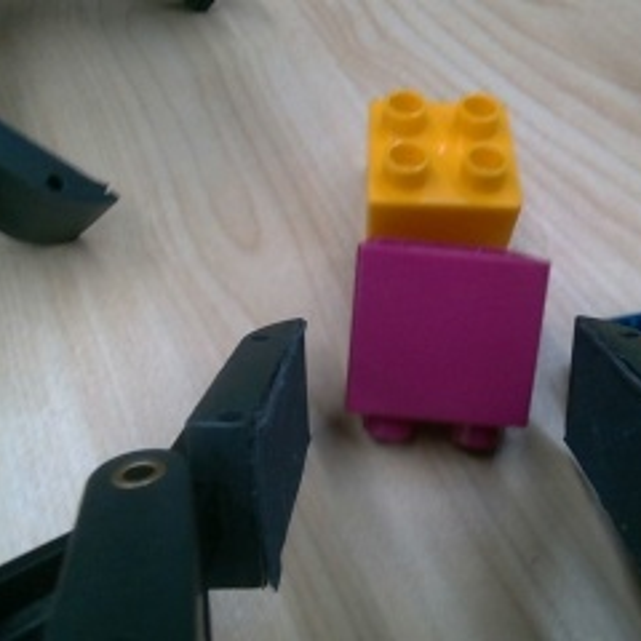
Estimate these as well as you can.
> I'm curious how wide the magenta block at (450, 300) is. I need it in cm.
About 2.8 cm.
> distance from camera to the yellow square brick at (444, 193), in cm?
About 11.8 cm.
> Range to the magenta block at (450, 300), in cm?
About 9.9 cm.
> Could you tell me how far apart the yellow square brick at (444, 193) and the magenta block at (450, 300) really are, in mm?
About 29 mm.
